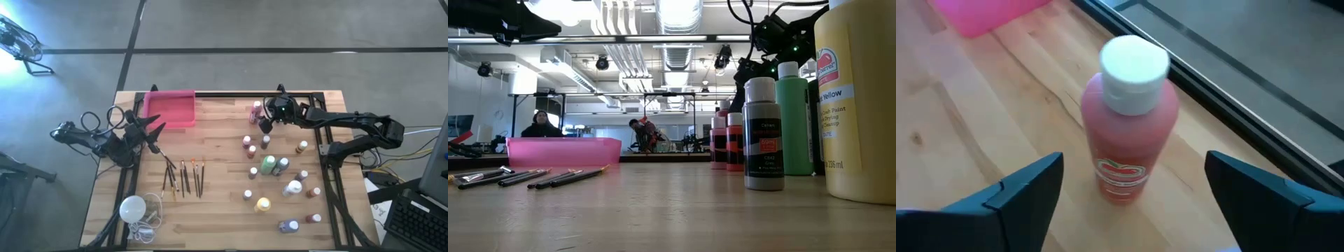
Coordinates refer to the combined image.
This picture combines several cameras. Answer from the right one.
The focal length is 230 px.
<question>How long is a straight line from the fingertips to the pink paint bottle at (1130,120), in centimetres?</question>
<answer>About 2.3 cm</answer>
